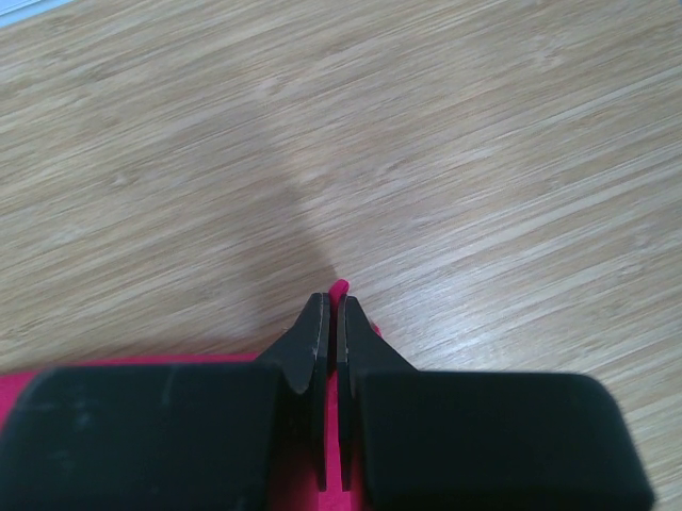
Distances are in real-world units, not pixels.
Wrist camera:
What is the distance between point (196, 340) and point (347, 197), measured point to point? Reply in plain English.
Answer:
In the real scene, point (196, 340) and point (347, 197) are separated by 3.2 inches, point to point.
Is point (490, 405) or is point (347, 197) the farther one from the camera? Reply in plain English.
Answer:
Comparing how far point (490, 405) and point (347, 197) are from the camera, the farther is point (347, 197).
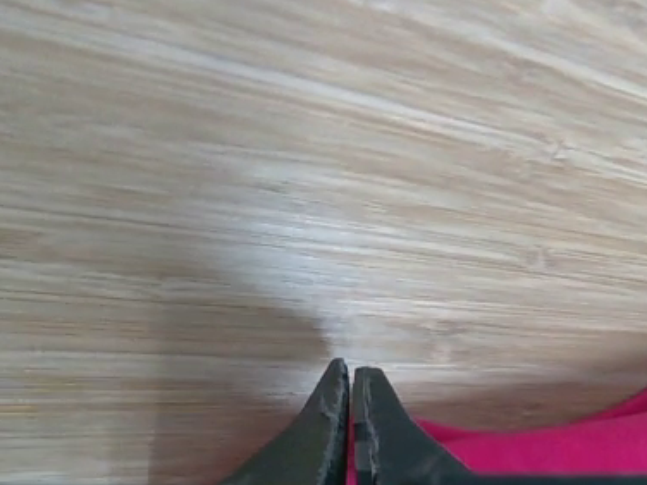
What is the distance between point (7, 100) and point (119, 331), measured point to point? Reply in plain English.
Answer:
In the real scene, point (7, 100) and point (119, 331) are separated by 1.9 inches, point to point.
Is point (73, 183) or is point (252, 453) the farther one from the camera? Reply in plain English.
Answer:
Comparing how far point (73, 183) and point (252, 453) are from the camera, the farther is point (252, 453).
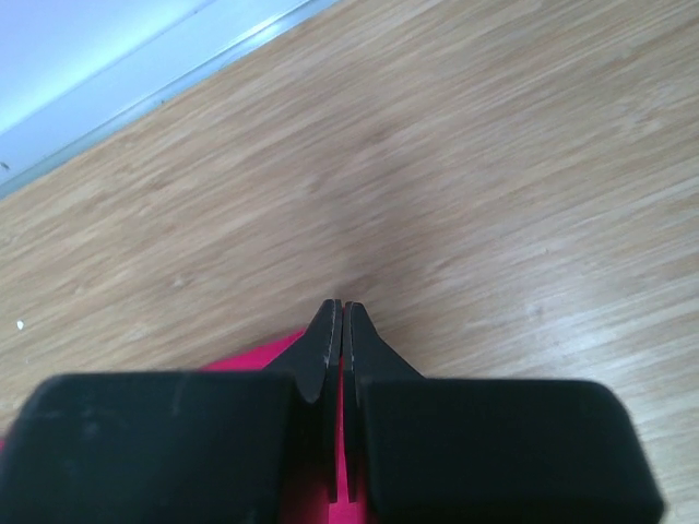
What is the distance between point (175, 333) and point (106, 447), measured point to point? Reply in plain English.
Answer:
In the real scene, point (175, 333) and point (106, 447) are separated by 6.0 inches, point to point.
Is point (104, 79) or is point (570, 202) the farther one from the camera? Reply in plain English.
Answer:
Comparing how far point (104, 79) and point (570, 202) are from the camera, the farther is point (104, 79).
